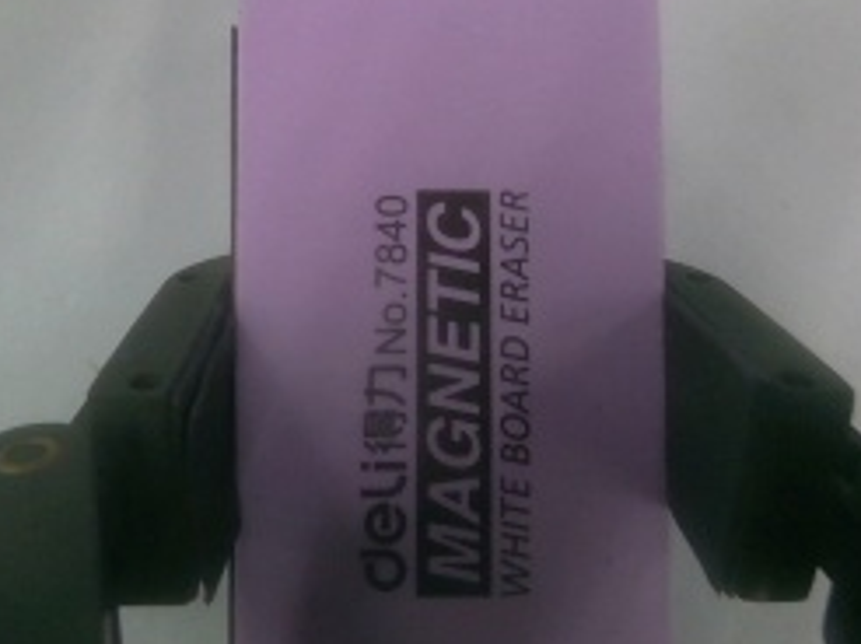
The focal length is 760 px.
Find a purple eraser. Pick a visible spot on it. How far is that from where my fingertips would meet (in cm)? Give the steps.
Where the fingertips would meet: pixel (429, 316), depth ~ 11.4 cm
Purple eraser: pixel (453, 544), depth ~ 8.1 cm
Ahead = object depth - fingertip depth = 8.1 - 11.4 = -3.3 cm
Right of the fingertips ~ 0.0 cm
Down from the fingertips ~ 2.2 cm
Total distance = sqrt(ahead**2 + right**2 + down**2) = sqrt((-3.3)**2 + 0.0**2 + 2.2**2) = 4.0 cm
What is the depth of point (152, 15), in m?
0.118
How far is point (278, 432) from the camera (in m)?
0.081
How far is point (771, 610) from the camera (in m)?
0.120
